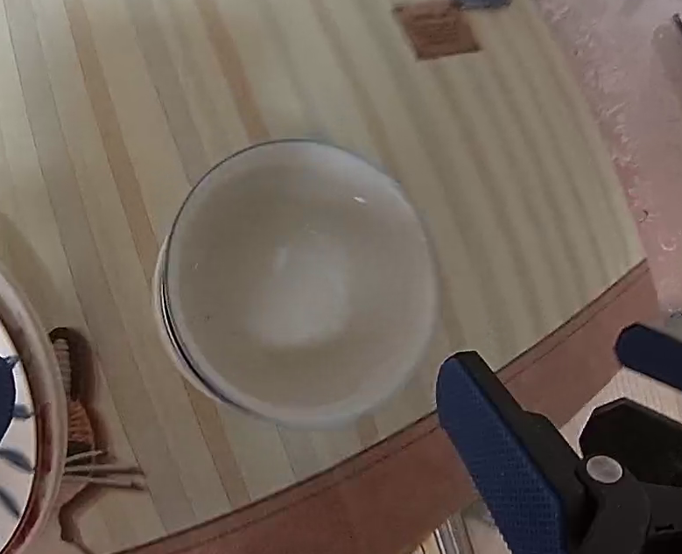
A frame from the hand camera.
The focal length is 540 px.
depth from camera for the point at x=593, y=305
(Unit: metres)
~0.426 metres

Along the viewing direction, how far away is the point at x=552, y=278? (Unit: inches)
~16.1 inches

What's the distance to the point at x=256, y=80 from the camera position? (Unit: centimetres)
~32.3 centimetres

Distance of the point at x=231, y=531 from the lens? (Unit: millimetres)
~282 millimetres

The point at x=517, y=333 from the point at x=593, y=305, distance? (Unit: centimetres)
~9.5 centimetres

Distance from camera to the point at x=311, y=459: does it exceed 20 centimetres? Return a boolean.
True

